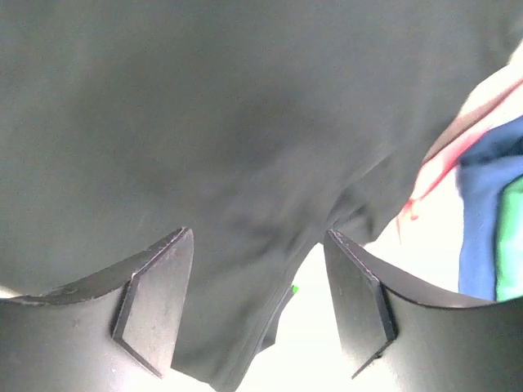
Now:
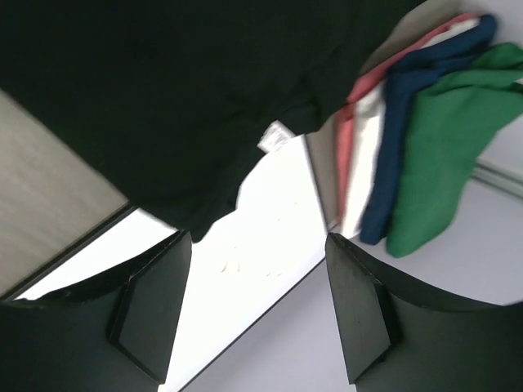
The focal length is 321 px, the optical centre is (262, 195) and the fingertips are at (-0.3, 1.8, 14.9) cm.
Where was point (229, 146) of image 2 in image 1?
[257, 286]
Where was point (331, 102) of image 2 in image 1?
[386, 208]
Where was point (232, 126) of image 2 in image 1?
[260, 263]
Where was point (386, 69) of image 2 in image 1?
[458, 157]
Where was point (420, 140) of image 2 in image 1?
[517, 246]
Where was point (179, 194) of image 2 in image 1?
[202, 349]
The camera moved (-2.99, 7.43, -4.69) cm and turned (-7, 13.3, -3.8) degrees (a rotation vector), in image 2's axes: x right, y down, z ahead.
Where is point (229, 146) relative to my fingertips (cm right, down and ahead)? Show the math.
Match in image 1: (257, 286)
Lens distortion: small
Corrected for the turn = (257, 286) rotated by (7, -13.3, 3.8) degrees = (177, 244)
Parallax in y = 244 − 146 = 98 px
Pixels from centre = 244 − 195 = 49 px
Depth = (focal length × move down − pixels from centre × move ahead) ÷ parallax = (321 × 7.43 − 49 × (-4.69)) ÷ 98 = (2385.03 − (-229.81)) ÷ 98 = 2614.84 ÷ 98 = 26.7 cm
Right of the camera = (x − centre x) × depth ÷ focal length = (229 − 262) × 26.7 ÷ 321 = -2.7 cm
Down from the camera = (y − centre y) × depth ÷ focal length = (146 − 195) × 26.7 ÷ 321 = -4.1 cm
From the fingertips = (right, down, depth) − fingertips = (-2.7, -4.1, 26.7) − (-0.3, 1.8, 14.9) = (-2.4, -5.9, 11.8) cm
Would the fingertips close on that exact spot? no
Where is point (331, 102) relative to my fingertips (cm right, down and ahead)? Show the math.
Match in image 1: (386, 208)
Lens distortion: small
Corrected for the turn = (386, 208) rotated by (7, -13.3, 3.8) degrees = (306, 174)
Parallax in y = 174 − 102 = 72 px
Pixels from centre = 174 − 195 = -21 px
Depth = (focal length × move down − pixels from centre × move ahead) ÷ parallax = (321 × 7.43 − (-21) × (-4.69)) ÷ 72 = (2385.03 − 98.49) ÷ 72 = 2286.54 ÷ 72 = 31.8 cm
Right of the camera = (x − centre x) × depth ÷ focal length = (331 − 262) × 31.8 ÷ 321 = 6.8 cm
Down from the camera = (y − centre y) × depth ÷ focal length = (102 − 195) × 31.8 ÷ 321 = -9.2 cm
From the fingertips = (right, down, depth) − fingertips = (6.8, -9.2, 31.8) − (-0.3, 1.8, 14.9) = (7.1, -11.0, 16.9) cm
Would the fingertips close on that exact spot? no
